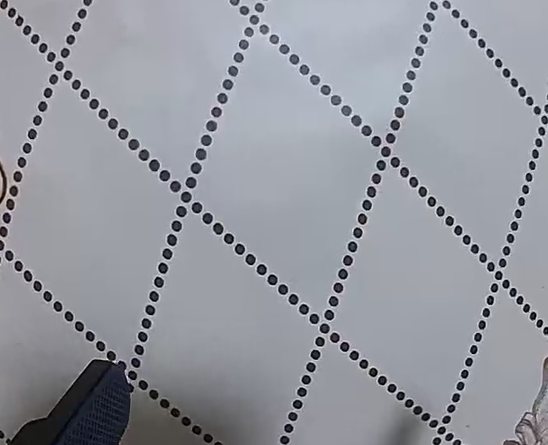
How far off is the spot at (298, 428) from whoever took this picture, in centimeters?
17.5 cm
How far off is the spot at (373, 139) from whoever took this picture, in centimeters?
17.3 cm
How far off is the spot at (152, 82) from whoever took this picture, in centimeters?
16.5 cm
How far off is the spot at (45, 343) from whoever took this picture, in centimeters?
16.5 cm
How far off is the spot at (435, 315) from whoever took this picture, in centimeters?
17.8 cm
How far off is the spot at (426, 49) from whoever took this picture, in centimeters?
17.3 cm
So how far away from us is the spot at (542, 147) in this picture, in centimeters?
18.0 cm
